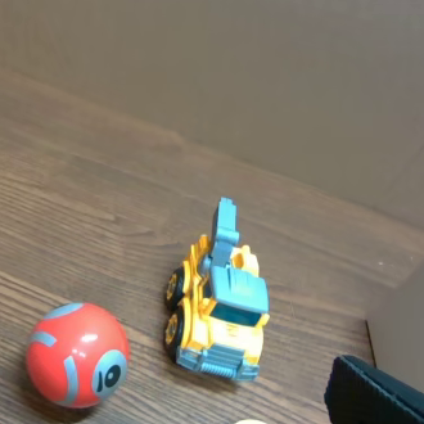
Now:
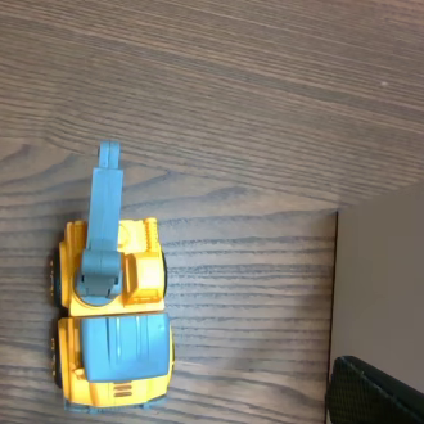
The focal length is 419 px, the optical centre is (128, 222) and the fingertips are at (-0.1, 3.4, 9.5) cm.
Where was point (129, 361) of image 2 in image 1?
[243, 296]
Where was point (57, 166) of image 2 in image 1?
[169, 245]
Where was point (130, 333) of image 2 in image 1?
[244, 280]
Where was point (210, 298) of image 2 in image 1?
[278, 344]
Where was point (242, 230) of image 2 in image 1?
[296, 311]
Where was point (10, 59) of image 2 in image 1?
[144, 195]
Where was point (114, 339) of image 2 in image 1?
[234, 280]
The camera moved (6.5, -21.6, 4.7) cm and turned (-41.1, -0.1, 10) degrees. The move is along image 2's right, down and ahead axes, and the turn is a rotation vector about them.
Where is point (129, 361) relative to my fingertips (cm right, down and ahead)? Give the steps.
In image 1: (243, 296)
Lens distortion: small
With the camera's turn undone = (243, 296) rotated by (41.1, 0.1, -10) degrees = (246, -57)
Disparity in y = -57 - 361 = -418 px
Pixels from centre = -57 - 222 = -279 px
Depth = (focal length × move down - pixels from centre × move ahead) / disparity = (419 × (-21.6) - (-279) × 4.7) / (-418) = (-9050.4 - (-1311.3)) / (-418) = -7739.1 / (-418) = 18.5 cm
Right of the camera = (x - centre x) × depth / focal length = (129 - 128) × 18.5 / 419 = 0.0 cm
Down from the camera = (y - centre y) × depth / focal length = (361 - 222) × 18.5 / 419 = 6.1 cm
From the fingertips = (right, down, depth) - fingertips = (0.0, 6.1, 18.5) - (-0.1, 3.4, 9.5) = (0.1, 2.7, 9.0) cm
Is that point where the fingertips would close? no
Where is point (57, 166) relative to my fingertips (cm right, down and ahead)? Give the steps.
In image 1: (169, 245)
Lens distortion: small
With the camera's turn undone = (169, 245) rotated by (41.1, 0.1, -10) degrees = (153, -114)
Disparity in y = -114 - 166 = -280 px
Pixels from centre = -114 - 222 = -336 px
Depth = (focal length × move down - pixels from centre × move ahead) / disparity = (419 × (-21.6) - (-336) × 4.7) / (-280) = (-9050.4 - (-1579.2)) / (-280) = -7471.2 / (-280) = 26.7 cm
Right of the camera = (x - centre x) × depth / focal length = (57 - 128) × 26.7 / 419 = -4.5 cm
Down from the camera = (y - centre y) × depth / focal length = (166 - 222) × 26.7 / 419 = -3.6 cm
From the fingertips = (right, down, depth) - fingertips = (-4.5, -3.6, 26.7) - (-0.1, 3.4, 9.5) = (-4.4, -7.0, 17.2) cm
Is that point where the fingertips would close? no
